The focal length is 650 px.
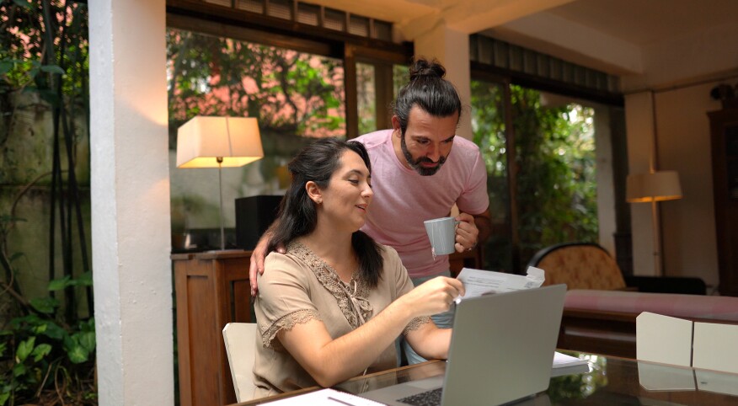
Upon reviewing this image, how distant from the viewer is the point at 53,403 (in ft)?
10.9

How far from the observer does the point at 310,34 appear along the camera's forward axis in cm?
407

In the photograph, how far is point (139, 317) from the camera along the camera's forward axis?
2.81 meters

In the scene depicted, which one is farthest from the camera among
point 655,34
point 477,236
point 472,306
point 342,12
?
point 655,34

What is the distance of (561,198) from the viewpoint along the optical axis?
23.2 feet

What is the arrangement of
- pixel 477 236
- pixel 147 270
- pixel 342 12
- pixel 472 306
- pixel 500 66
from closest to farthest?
pixel 472 306
pixel 477 236
pixel 147 270
pixel 342 12
pixel 500 66

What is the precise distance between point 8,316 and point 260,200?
5.37ft

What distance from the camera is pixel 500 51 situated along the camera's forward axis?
5250 millimetres

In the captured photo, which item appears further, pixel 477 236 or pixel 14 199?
pixel 14 199

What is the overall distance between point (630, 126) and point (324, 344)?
6324 mm

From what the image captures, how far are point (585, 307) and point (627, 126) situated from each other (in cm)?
492

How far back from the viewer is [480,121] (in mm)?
5203

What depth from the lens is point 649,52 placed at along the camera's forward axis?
661cm

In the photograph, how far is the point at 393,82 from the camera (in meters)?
4.51

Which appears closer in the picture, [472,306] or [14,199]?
[472,306]

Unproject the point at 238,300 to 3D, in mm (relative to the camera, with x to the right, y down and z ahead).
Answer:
(-577, 432, 2895)

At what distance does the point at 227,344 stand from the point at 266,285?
0.76 ft

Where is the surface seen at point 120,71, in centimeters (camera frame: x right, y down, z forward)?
(-106, -56, 277)

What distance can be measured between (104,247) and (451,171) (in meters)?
1.57

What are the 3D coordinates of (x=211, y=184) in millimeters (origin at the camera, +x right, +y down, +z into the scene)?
(-1127, -135, 4656)

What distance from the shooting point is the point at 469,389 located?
3.64ft

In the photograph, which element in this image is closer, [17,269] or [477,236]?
[477,236]

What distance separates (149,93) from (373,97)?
1863 millimetres
